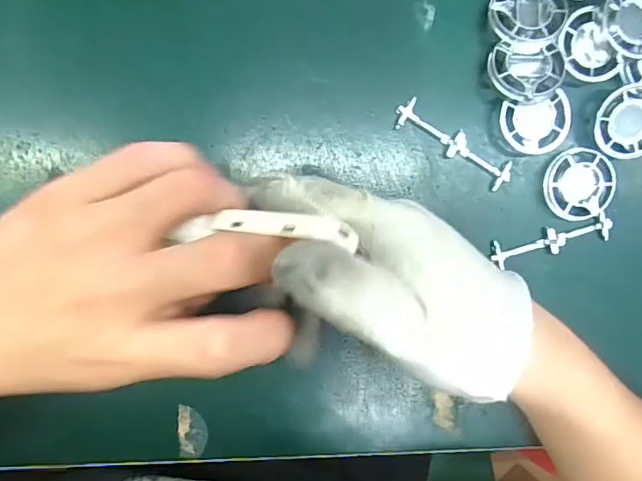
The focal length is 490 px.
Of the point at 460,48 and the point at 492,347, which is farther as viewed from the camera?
the point at 460,48

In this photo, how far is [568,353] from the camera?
21.4 centimetres

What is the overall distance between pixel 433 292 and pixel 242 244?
7.2cm

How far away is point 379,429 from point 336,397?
0.103 feet

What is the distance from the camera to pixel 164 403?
0.889 feet

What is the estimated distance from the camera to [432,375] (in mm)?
179

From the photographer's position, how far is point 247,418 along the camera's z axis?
0.923 feet

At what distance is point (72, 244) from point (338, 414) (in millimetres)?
180

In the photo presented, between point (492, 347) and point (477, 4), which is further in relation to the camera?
point (477, 4)

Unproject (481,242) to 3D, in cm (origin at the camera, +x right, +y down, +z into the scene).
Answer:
(9.1, 0.1, 27.7)

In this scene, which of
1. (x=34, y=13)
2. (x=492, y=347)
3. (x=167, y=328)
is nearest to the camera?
(x=167, y=328)

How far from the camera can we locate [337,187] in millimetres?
203

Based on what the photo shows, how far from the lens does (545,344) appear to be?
21.3 cm

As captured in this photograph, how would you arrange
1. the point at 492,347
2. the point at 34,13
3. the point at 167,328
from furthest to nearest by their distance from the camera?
the point at 34,13 > the point at 492,347 > the point at 167,328

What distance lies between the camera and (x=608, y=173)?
0.889ft

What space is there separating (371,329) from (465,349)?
0.04 meters

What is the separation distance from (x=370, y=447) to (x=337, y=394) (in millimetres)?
37

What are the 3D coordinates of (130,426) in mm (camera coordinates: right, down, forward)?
(-106, 104, 270)

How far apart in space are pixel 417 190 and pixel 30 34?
218mm

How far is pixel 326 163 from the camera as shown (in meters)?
0.27

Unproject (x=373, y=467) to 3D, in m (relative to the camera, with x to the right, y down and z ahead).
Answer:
(0.043, 0.187, 0.395)

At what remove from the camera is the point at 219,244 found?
0.16 m
